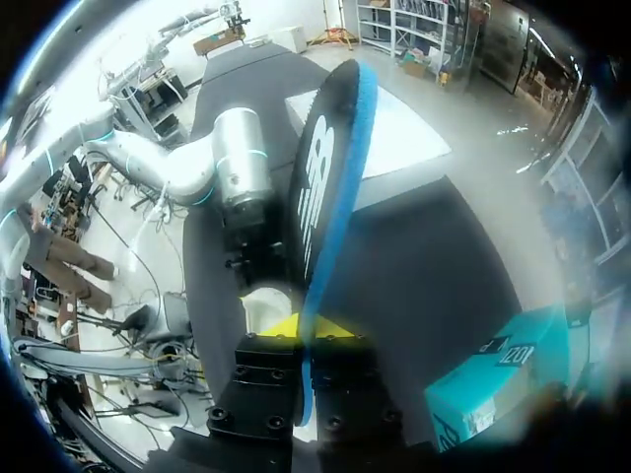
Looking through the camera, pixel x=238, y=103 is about 73.1 centimeters away.
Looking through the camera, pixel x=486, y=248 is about 34.4 centimeters away.
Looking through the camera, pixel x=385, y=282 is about 36.2 centimeters away.
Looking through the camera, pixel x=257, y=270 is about 36.7 centimeters away.
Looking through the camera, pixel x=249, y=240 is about 33.6 centimeters away.
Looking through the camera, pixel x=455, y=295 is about 32.4 centimeters away.
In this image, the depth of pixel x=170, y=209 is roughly 157.1 centimeters.
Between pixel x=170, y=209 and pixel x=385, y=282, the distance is 188.3 centimeters.
